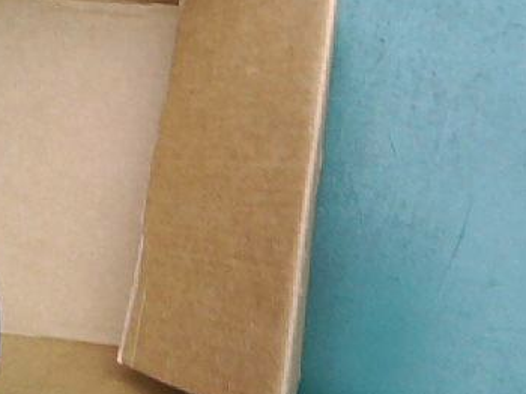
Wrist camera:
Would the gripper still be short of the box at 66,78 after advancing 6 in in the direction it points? yes
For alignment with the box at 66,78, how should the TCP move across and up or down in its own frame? left: 0.108 m, then down: 0.053 m
